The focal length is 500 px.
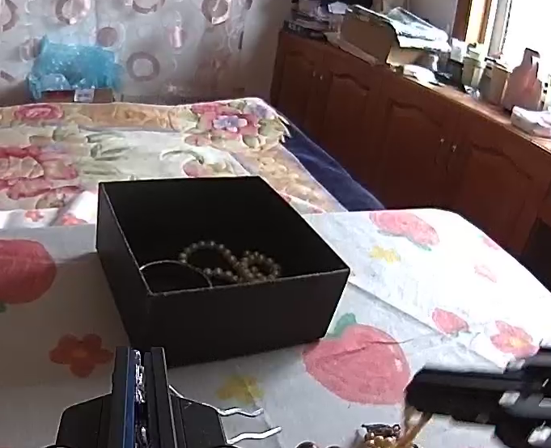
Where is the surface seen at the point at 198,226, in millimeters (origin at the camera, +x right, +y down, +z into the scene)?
(-57, 2, 369)

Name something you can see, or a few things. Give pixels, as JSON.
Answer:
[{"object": "beaded bracelet", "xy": [235, 260]}, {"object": "dark bangle", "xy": [170, 272]}]

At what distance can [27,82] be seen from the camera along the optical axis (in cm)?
183.4

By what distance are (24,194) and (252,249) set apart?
72.6cm

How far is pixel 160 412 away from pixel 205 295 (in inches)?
6.33

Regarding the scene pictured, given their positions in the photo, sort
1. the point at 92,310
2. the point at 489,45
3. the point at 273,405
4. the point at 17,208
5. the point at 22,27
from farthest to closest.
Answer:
the point at 489,45 → the point at 22,27 → the point at 17,208 → the point at 92,310 → the point at 273,405

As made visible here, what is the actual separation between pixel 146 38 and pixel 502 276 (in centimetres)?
191.8

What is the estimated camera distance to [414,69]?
5.819ft

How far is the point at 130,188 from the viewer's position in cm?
33.3

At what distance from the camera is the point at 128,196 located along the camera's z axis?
333 mm

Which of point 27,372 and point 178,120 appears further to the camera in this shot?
point 178,120

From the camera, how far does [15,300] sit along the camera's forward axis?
0.283 meters

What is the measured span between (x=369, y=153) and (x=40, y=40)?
140.1 cm

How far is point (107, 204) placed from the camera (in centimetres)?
30.2

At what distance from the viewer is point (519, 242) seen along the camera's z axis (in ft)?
4.489

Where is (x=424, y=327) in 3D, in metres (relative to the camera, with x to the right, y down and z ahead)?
(0.117, 0.076, 0.365)

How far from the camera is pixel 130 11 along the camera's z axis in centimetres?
192.2

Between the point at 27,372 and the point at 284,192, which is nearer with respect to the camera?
the point at 27,372
